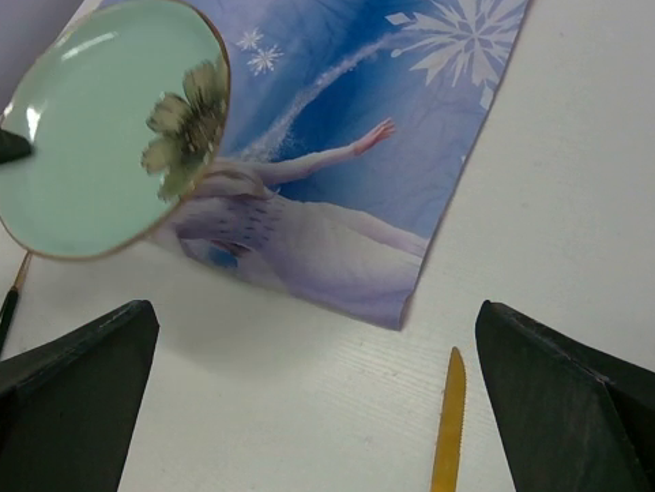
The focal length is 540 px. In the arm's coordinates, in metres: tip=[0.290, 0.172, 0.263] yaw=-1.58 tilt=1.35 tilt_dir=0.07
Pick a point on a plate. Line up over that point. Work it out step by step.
Plate: pixel (119, 109)
Spot straight below the gripper: (442, 435)
Error right in the picture ≈ -0.185 m
Error up in the picture ≈ 0.208 m
Picture right, in the arm's axes = (cos(yaw), sin(yaw)) = (cos(-1.58), sin(-1.58)) = (-0.009, -1.000)
Picture up, in the arm's axes = (-sin(yaw), cos(yaw)) = (1.000, -0.009)
Move = error right · picture right + error up · picture up = -0.185 · (-0.009, -1.000) + 0.208 · (1.000, -0.009) = (0.210, 0.183) m
Target = tip + move = (0.290, 0.172) + (0.210, 0.183) = (0.500, 0.355) m
Length of the move = √(0.210² + 0.183²) = 0.279 m
Lined up to begin with (within 0.02 m)? 0.279 ≥ 0.02, so no
